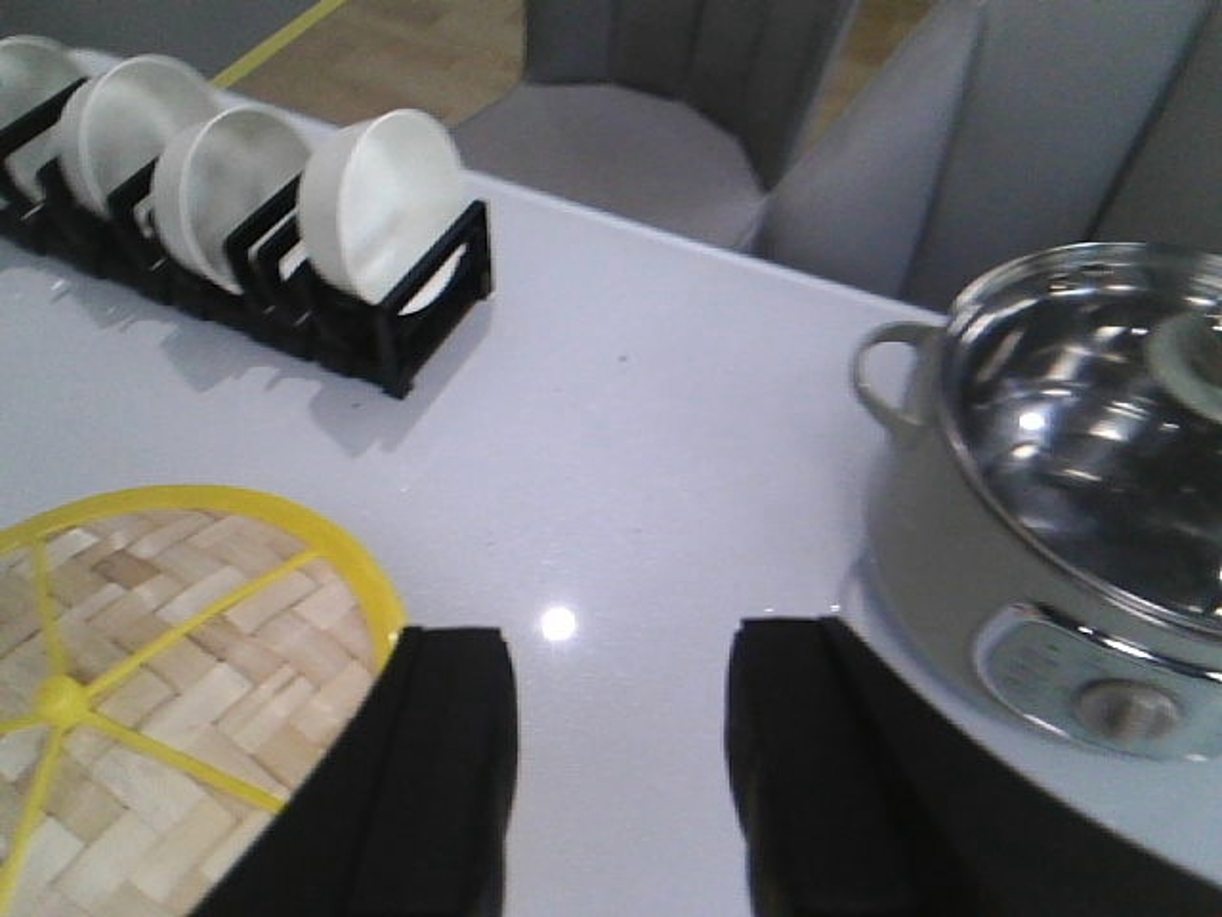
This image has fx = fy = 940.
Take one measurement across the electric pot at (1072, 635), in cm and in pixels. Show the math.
Actual size ≈ 23.6 cm
Opposite edges: (1037, 255), (1037, 723)
Apparent size = 723 - 255 = 468 px
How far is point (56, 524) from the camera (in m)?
0.382
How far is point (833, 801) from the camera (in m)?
0.082
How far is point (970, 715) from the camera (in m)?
0.496
